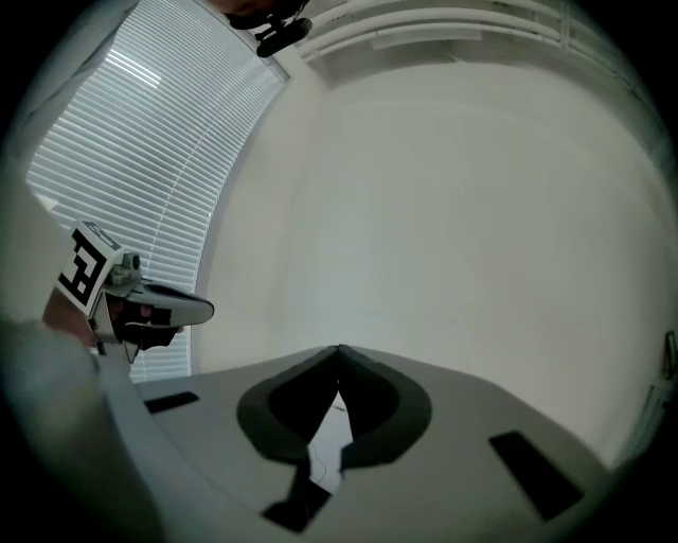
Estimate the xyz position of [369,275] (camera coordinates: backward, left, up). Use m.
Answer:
(-0.467, -0.087, -0.015)

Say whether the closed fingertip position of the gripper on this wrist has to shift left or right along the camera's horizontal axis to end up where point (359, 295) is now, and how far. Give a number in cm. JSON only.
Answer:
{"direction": "right", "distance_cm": 6.6}

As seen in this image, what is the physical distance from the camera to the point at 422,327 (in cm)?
37.3

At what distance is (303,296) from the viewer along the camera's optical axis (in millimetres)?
562

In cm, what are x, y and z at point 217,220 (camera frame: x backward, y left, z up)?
(-45.2, 41.2, 17.0)

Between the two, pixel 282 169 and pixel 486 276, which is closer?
pixel 486 276

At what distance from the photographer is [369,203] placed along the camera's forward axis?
1.682 ft

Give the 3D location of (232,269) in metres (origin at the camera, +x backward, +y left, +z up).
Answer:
(-0.508, 0.380, 0.001)

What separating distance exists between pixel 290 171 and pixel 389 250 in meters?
0.642

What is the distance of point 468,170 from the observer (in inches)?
14.70

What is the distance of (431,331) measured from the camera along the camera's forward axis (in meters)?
0.360

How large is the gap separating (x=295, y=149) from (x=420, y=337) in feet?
3.261

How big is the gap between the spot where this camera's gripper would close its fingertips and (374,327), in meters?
0.356

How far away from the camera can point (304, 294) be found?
561mm

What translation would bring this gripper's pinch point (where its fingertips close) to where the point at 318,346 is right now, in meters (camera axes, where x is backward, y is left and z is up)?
(-0.390, 0.063, -0.197)

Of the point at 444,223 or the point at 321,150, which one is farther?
the point at 321,150

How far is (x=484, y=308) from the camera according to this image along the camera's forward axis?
1.017 feet

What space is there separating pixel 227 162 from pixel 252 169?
0.346 ft

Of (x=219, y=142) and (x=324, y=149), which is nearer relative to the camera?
(x=219, y=142)

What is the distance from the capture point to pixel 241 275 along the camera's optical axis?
53.6 cm

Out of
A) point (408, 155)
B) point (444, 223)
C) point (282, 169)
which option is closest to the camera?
point (444, 223)

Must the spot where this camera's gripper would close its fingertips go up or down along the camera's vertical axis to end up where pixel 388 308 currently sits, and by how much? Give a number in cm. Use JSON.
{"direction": "down", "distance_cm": 5.1}

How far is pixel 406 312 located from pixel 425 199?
1.100 feet

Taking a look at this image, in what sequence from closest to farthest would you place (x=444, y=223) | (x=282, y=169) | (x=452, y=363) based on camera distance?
(x=452, y=363)
(x=444, y=223)
(x=282, y=169)

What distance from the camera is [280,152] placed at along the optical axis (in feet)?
2.103

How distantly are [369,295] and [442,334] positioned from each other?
222 mm

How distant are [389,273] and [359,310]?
138mm
